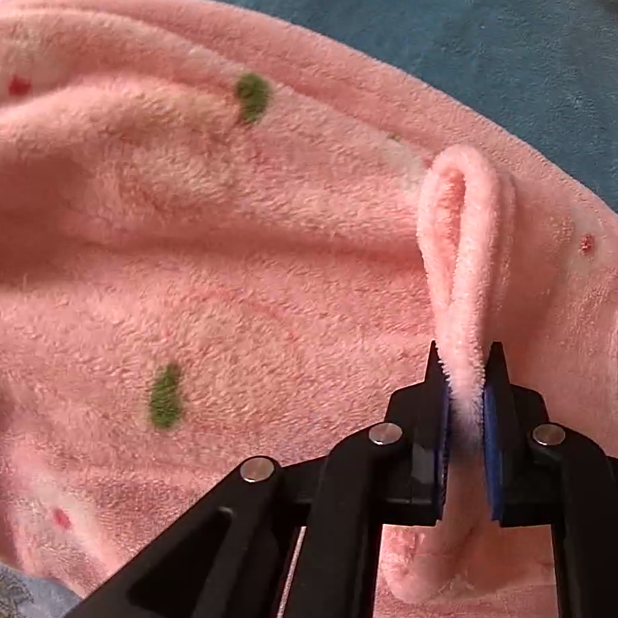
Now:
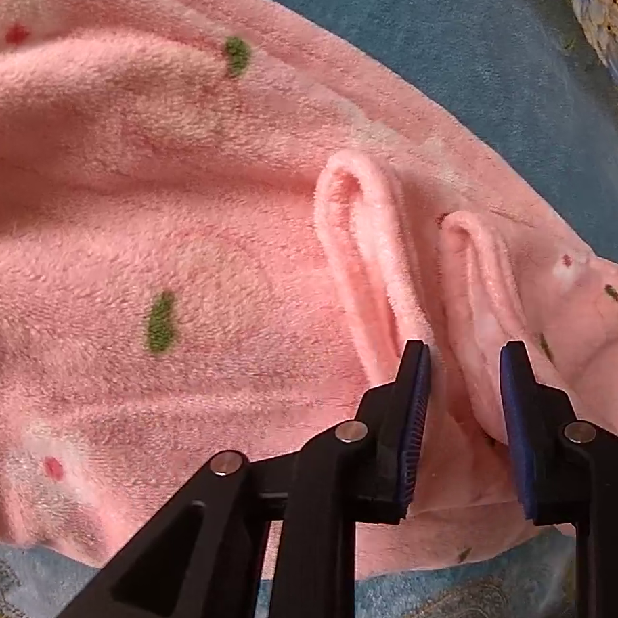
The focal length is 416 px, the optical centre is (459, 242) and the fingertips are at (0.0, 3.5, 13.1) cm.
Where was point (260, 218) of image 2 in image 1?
[296, 281]
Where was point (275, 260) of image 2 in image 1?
[311, 330]
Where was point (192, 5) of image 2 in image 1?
[209, 43]
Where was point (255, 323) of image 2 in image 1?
[277, 406]
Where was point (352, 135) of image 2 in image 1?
[404, 187]
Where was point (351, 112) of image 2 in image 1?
[402, 160]
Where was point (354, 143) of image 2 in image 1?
[406, 197]
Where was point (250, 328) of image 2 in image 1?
[271, 411]
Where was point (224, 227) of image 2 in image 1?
[250, 291]
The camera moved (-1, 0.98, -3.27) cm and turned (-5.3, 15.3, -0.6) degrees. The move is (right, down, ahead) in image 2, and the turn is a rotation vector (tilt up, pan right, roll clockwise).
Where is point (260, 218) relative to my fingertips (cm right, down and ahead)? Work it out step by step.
Same point in image 1: (296, 281)
Lens distortion: noticeable, but triangulation still works here
With the camera's turn undone = (296, 281) rotated by (5.3, -15.3, 0.6) degrees = (150, 243)
Shift in x = 150 - 260 = -110 px
Pixels from centre = 150 - 459 = -309 px
Depth = (focal length * move right - pixels from centre * move ahead) / shift = (416 * (-1) - (-309) * (-3.27)) / (-110) = (-416 - 1010.43) / (-110) = -1426.43 / (-110) = 13.0 cm
Right of the camera ~ -6.8 cm
Down from the camera ~ -0.8 cm
Offset = (right, down, depth) - fingertips = (-6.8, -0.8, 13.0) - (0.0, 3.5, 13.1) = (-6.8, -4.3, -0.1) cm
Would the fingertips close on that exact spot? no
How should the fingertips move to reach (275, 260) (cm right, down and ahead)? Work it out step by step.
Same point in image 1: (311, 330)
Lens distortion: noticeable, but triangulation still works here
With the camera's turn undone = (311, 330) rotated by (5.3, -15.3, 0.6) degrees = (172, 298)
Shift in x = 172 - 275 = -103 px
Pixels from centre = 172 - 459 = -287 px
Depth = (focal length * move right - pixels from centre * move ahead) / shift = (416 * (-1) - (-287) * (-3.27)) / (-103) = (-416 - 938.49) / (-103) = -1354.49 / (-103) = 13.2 cm
Right of the camera ~ -6.3 cm
Down from the camera ~ 0.6 cm
Offset = (right, down, depth) - fingertips = (-6.3, 0.6, 13.2) - (0.0, 3.5, 13.1) = (-6.3, -2.9, 0.1) cm
Would the fingertips close on that exact spot? no
